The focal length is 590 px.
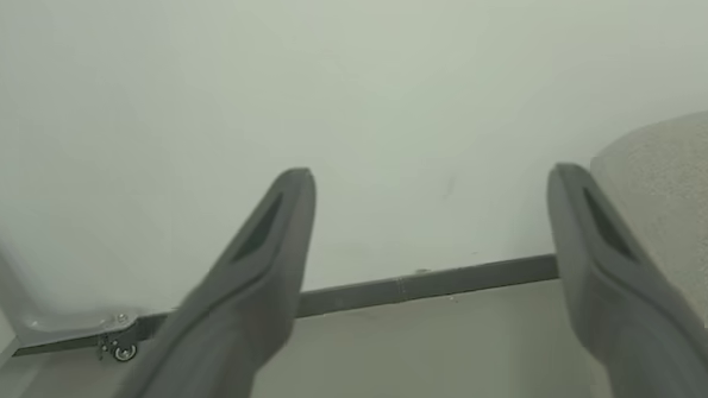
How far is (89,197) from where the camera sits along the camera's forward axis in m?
0.971

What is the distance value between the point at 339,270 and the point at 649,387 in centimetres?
91.8

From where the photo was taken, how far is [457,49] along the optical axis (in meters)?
0.769

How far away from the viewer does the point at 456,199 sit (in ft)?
2.892

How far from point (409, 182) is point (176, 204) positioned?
0.373 m

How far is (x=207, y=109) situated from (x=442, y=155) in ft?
1.130

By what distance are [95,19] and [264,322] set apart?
85.2 cm

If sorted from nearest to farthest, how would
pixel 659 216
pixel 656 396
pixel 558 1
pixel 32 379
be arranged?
1. pixel 656 396
2. pixel 659 216
3. pixel 558 1
4. pixel 32 379

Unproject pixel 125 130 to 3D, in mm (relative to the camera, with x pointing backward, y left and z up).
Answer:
(-904, 337, 103)

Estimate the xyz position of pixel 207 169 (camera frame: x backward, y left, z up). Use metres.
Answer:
(-0.915, 0.220, 0.046)

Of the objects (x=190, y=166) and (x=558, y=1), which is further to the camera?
(x=190, y=166)

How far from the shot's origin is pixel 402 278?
3.166 feet

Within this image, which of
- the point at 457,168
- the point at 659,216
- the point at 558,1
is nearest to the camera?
the point at 659,216

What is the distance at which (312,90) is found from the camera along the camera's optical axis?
0.830m

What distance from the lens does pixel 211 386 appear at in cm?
7.5

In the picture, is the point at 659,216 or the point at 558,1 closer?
the point at 659,216

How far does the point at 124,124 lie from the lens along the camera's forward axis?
35.37 inches

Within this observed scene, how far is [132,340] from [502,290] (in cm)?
63.8

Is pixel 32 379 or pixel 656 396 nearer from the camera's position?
pixel 656 396

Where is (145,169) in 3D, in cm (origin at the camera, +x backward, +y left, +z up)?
(-93.0, 31.7, 4.6)

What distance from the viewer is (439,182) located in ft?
2.864

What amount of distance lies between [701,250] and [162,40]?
0.717 metres

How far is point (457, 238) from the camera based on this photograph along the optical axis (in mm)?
916
